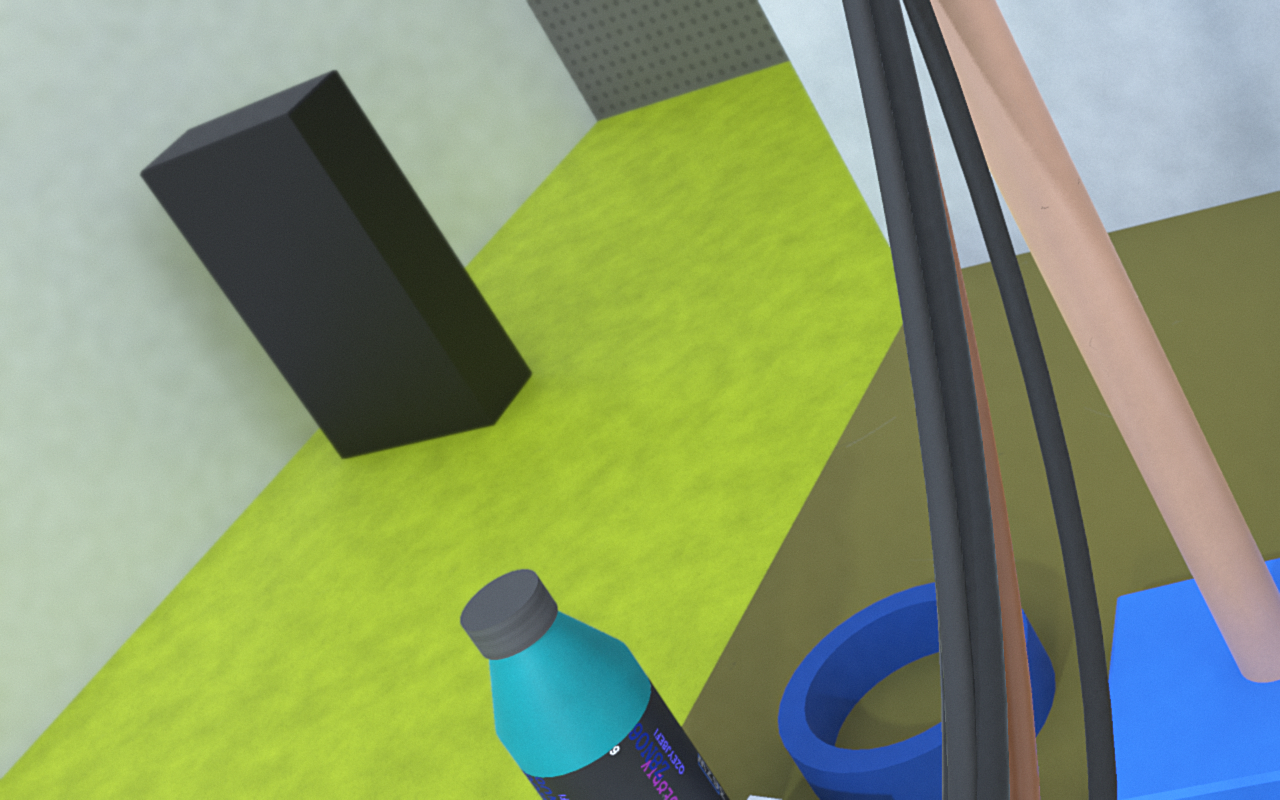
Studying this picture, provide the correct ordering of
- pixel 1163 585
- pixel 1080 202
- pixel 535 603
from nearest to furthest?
pixel 1080 202 < pixel 535 603 < pixel 1163 585

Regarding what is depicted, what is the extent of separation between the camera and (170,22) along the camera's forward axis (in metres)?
3.391

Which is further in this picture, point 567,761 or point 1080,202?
point 567,761

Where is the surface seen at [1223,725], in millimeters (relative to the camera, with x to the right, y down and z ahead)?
(180, 101, 594)

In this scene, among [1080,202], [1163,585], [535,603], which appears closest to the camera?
[1080,202]

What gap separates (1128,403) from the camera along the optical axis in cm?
55.6

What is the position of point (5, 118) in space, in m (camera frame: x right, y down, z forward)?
(-1.028, -0.456, 3.117)

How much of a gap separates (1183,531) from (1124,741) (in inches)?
3.04

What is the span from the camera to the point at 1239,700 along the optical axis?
1.967 ft

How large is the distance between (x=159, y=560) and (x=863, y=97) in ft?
9.609

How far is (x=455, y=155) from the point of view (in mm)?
3878

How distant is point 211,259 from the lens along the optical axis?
3.138m

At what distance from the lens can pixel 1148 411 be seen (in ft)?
1.824

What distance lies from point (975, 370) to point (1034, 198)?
10.8 centimetres

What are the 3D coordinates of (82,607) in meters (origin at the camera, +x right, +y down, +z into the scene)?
(-0.898, 0.334, 3.100)

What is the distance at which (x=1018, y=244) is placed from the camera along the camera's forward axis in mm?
961

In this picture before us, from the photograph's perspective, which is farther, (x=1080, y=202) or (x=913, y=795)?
(x=913, y=795)

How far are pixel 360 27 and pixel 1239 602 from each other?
10.896 ft

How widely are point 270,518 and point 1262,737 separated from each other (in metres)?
2.813

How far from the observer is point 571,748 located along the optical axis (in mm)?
628

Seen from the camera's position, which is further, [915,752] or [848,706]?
[848,706]

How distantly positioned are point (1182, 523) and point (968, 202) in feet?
1.330

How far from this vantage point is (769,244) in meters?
3.138
